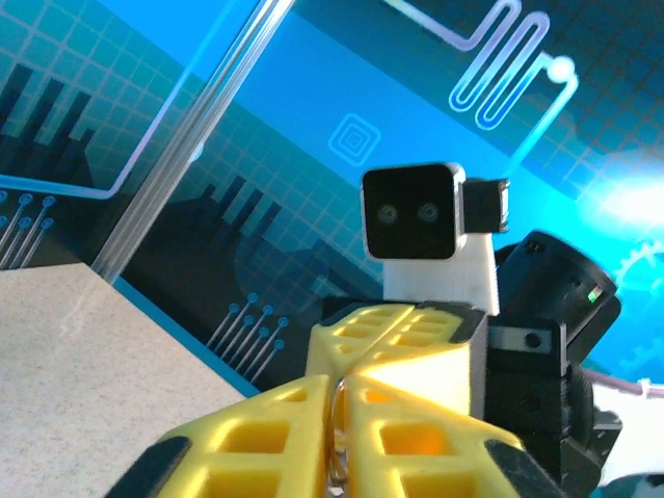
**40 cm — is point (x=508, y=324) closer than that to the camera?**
yes

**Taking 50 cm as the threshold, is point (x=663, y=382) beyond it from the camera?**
yes

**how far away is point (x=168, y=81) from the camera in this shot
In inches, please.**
25.3 in

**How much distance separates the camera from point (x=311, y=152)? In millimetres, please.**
728 mm

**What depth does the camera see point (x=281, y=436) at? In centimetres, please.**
7.2 cm

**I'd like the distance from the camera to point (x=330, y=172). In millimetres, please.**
724 mm

